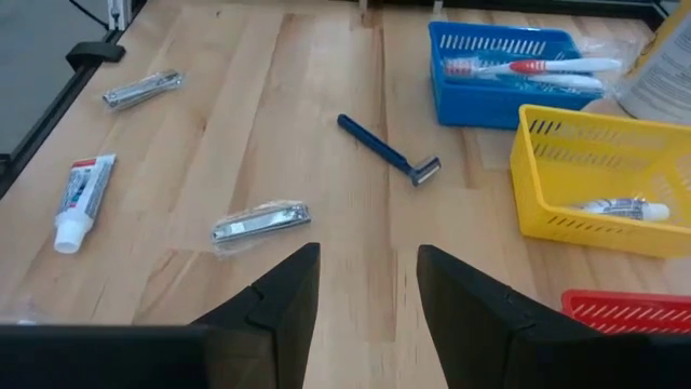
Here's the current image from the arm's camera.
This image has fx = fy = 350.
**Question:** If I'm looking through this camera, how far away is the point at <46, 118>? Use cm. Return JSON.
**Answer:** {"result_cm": 35.3}

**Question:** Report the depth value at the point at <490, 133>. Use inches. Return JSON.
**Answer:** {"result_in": 14.3}

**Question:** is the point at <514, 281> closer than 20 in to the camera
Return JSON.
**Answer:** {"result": true}

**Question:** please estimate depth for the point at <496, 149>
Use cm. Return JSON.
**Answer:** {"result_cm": 35.1}

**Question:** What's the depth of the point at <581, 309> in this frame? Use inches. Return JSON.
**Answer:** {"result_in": 8.5}

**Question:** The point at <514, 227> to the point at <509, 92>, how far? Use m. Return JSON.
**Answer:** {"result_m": 0.123}

